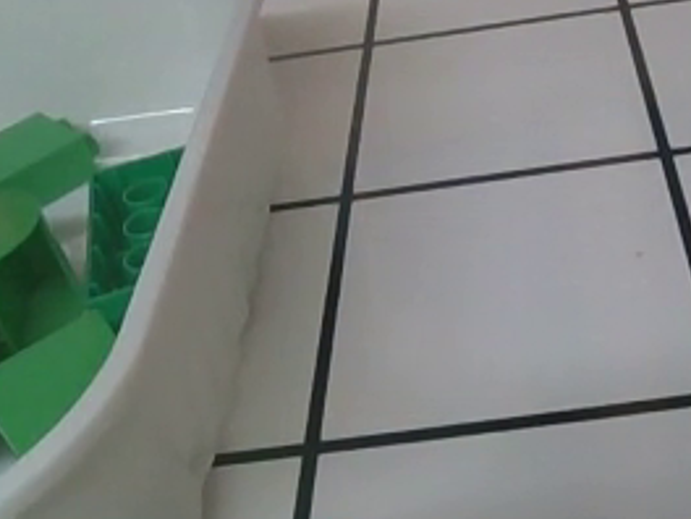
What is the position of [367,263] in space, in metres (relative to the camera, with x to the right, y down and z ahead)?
(0.007, 0.001, 0.299)

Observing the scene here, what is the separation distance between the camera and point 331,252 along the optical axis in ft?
1.005

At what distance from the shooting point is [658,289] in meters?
0.261

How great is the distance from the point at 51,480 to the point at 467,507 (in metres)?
0.089

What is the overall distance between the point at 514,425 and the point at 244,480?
2.51 inches

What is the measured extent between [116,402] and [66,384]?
2.42 inches

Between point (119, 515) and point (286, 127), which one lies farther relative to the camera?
point (286, 127)

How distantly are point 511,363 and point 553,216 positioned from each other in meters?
0.058

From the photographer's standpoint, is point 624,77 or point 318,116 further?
point 318,116

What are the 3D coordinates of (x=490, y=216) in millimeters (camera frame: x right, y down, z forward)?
(43, -13, 301)

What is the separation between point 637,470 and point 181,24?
216 millimetres

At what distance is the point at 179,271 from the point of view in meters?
0.216

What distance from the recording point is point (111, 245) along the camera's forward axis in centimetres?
29.6

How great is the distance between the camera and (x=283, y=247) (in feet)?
1.031

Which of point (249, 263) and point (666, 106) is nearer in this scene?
point (249, 263)

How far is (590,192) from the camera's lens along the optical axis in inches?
11.78

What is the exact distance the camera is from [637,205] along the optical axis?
290mm

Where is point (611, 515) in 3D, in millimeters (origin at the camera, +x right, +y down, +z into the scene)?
(56, 54, 214)

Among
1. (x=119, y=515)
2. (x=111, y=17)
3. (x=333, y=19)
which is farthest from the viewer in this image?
(x=333, y=19)

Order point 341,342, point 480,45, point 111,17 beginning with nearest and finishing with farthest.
point 341,342 → point 111,17 → point 480,45

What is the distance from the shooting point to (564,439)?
0.762ft

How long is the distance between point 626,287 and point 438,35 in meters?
0.165

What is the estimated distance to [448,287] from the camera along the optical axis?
0.926 feet
